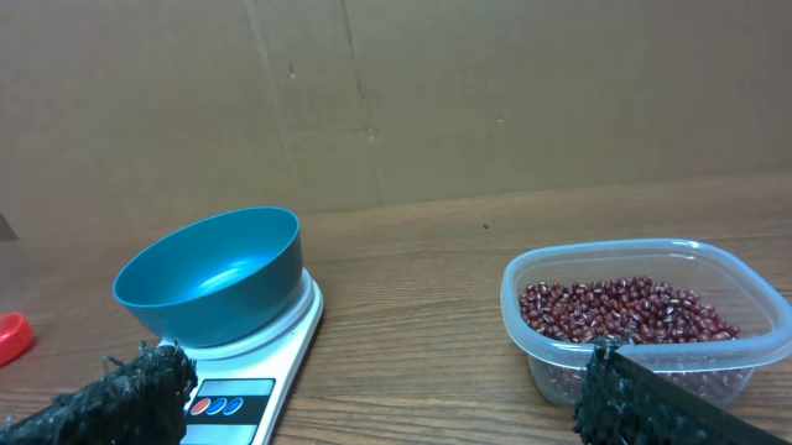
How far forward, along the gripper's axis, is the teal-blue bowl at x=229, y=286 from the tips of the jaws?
~0.182 m
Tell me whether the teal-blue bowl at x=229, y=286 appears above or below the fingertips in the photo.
above
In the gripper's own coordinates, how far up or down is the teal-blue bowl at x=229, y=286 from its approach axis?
down 0.100 m
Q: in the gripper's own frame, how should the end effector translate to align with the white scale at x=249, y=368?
left 0.121 m, down 0.180 m
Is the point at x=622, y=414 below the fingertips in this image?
yes
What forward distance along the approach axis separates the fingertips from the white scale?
~0.180 m
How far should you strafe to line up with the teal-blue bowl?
left 0.125 m
